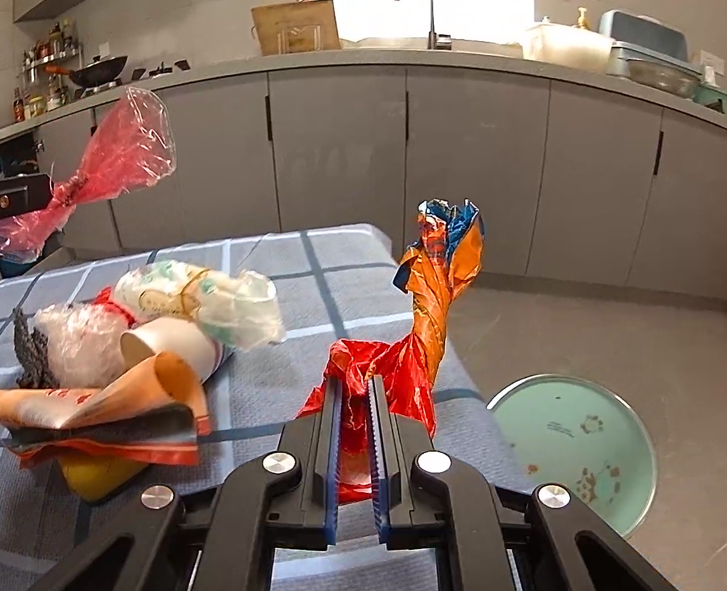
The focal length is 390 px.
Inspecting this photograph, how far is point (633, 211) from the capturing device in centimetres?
104.4

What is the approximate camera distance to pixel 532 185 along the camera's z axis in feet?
3.570

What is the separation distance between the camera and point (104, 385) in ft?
0.792

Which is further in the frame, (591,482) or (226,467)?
(591,482)

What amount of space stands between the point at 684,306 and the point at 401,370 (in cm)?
165.9

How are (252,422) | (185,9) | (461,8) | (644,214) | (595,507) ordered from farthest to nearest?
(185,9) → (461,8) → (644,214) → (595,507) → (252,422)

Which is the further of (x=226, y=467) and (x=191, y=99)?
(x=191, y=99)

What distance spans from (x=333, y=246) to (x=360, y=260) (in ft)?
0.171

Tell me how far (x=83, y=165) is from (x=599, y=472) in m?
0.586

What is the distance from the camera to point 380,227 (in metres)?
1.260

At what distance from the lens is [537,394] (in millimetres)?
422

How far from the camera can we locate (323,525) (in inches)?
2.44

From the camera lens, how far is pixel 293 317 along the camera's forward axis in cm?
36.5

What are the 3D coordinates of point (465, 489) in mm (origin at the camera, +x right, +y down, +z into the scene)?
(20, 37, 67)

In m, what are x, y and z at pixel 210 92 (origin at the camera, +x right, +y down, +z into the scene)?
(-0.500, -0.670, 1.097)

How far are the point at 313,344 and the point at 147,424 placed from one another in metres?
0.161

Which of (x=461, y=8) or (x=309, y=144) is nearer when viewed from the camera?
(x=309, y=144)

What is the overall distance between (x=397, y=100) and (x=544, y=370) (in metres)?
0.867

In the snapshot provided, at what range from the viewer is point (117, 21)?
1432mm

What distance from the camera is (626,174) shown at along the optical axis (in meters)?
0.989

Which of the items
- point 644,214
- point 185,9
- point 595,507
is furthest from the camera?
point 185,9

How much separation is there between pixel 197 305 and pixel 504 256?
114.5 cm

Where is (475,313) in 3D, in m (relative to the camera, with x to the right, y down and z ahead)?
(0.357, 0.058, 1.210)
